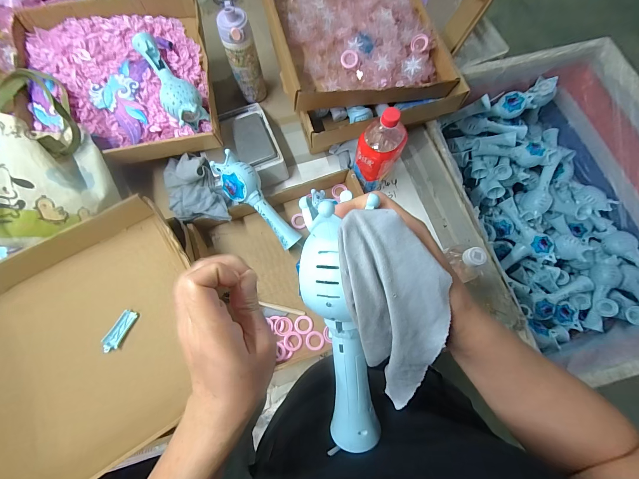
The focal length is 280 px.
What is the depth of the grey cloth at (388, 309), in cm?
20.7
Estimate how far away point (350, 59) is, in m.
0.61
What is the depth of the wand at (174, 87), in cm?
61.2
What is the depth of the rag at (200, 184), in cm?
60.9
